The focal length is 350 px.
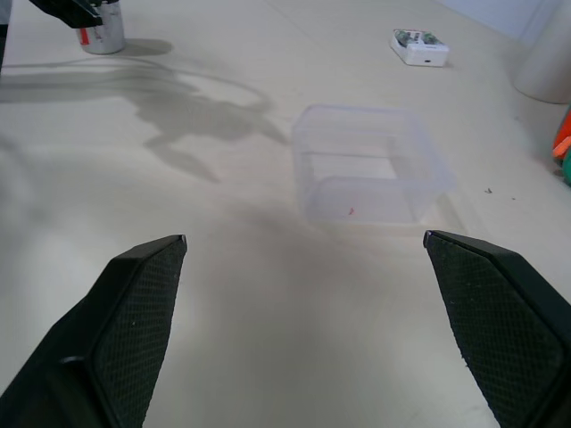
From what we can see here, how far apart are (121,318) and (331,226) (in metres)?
0.211

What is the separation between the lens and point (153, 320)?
7.5cm

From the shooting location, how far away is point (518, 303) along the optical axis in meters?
0.064

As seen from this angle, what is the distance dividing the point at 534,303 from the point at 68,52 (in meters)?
0.501

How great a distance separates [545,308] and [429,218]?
0.230 m

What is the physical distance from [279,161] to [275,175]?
19mm

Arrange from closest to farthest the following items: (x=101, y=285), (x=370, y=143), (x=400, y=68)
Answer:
(x=101, y=285) < (x=370, y=143) < (x=400, y=68)

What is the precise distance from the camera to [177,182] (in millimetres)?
280

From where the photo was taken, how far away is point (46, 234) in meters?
0.231

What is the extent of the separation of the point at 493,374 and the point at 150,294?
72mm

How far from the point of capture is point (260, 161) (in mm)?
309

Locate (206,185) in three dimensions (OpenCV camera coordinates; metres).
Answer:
(-0.059, -0.021, 0.281)

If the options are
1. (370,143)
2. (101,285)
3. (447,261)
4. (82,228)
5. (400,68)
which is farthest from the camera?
(400,68)

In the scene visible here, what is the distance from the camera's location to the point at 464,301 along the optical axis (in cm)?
8.2

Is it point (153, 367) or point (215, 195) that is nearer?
point (153, 367)

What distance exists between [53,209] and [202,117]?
0.159 m

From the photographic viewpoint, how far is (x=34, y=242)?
8.88 inches

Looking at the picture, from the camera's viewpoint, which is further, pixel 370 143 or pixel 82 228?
pixel 370 143

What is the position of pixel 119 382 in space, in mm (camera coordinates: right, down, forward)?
(-28, 30, 61)

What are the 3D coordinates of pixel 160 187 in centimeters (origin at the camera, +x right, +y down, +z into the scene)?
(-9.3, -1.9, 27.3)

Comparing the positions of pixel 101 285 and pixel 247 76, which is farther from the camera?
pixel 247 76

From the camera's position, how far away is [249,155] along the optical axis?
313mm

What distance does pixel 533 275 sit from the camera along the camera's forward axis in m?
0.068
